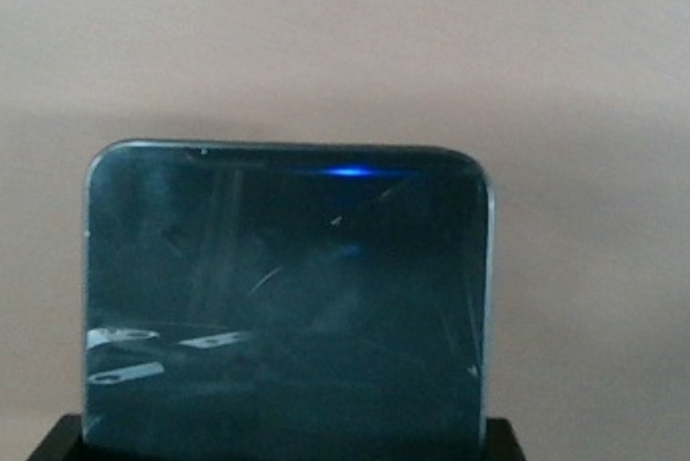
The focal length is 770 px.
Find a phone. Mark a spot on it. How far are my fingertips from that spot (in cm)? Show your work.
Where the fingertips would meet: pixel (290, 448), depth ~ 16.4 cm
Phone: pixel (289, 295), depth ~ 14.7 cm
Ahead = object depth - fingertip depth = 14.7 - 16.4 = -1.7 cm
Right of the fingertips ~ 0.1 cm
Down from the fingertips ~ -3.5 cm
Distance = sqrt(ahead**2 + right**2 + down**2) = sqrt((-1.7)**2 + 0.1**2 + (-3.5)**2) = 3.9 cm
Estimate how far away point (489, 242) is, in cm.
14.5
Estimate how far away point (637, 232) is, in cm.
21.1
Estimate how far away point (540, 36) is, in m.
0.201
